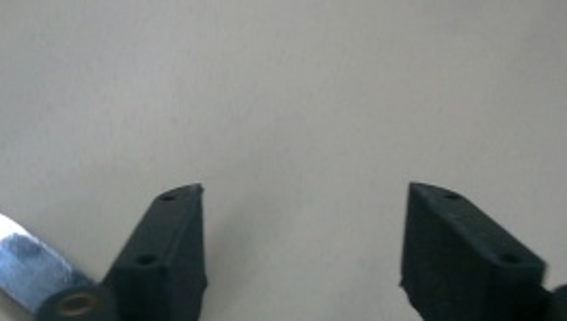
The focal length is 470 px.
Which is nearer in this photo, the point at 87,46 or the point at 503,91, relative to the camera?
the point at 87,46

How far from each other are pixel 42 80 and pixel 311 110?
0.291 ft

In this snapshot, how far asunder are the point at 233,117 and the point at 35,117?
0.06 metres

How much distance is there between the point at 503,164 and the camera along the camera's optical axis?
7.57 inches

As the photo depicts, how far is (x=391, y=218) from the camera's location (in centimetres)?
16.7

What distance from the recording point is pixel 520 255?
0.236 ft

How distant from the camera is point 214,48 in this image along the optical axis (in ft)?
0.54

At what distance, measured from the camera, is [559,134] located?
0.21 m

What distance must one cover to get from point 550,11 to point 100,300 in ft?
0.81

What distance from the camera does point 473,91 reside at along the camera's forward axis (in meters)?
0.20

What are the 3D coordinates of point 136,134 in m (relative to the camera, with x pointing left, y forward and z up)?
(0.046, 0.146, 0.008)

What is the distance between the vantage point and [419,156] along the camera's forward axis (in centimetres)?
18.0

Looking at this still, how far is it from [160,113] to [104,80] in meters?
0.02

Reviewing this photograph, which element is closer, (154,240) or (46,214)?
(154,240)

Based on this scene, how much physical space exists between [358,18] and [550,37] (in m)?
0.10

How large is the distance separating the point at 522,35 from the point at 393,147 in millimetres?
97

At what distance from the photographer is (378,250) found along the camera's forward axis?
6.33 inches

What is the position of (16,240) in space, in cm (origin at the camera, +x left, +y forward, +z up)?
(7.2, 12.1, -2.1)

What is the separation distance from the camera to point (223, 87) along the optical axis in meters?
0.16

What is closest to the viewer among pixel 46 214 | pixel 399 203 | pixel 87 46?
pixel 46 214

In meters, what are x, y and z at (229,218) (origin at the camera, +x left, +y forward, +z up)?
(0.017, 0.147, -0.019)

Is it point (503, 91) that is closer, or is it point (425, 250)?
point (425, 250)

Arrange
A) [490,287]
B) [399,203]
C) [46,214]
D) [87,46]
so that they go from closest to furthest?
[490,287] → [46,214] → [87,46] → [399,203]
